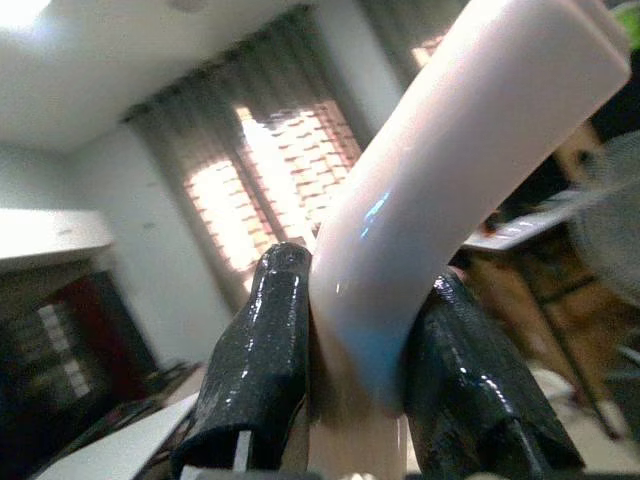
**Question:** Along the viewing direction, how far away is the spot at pixel (436, 112)? I need it in inches.
**Answer:** 2.4 inches

**Question:** Along the viewing direction, how far away is the spot at pixel (497, 176)? I need it in inches.
**Answer:** 2.4 inches

**Question:** Along the viewing direction, how far away is the spot at pixel (323, 349)? I need it in inches.
**Answer:** 2.8 inches

**Question:** Along the viewing direction, how far away is the spot at pixel (486, 208)? I need it in inches.
**Answer:** 2.6 inches

**Question:** Along the viewing direction, how far away is the spot at pixel (283, 290)? I need it in inches.
**Answer:** 2.7 inches

**Question:** Along the viewing direction, how far away is the spot at pixel (358, 233)? I need it in inches.
**Answer:** 2.5 inches

**Question:** How much distance lies between the spot at pixel (436, 112) and the spot at pixel (315, 293), point to point? I need it in inches.
**Answer:** 1.4 inches

**Question:** Compute the depth of the spot at pixel (315, 293) in camera coordinates. I need it in inches.
**Answer:** 2.8 inches

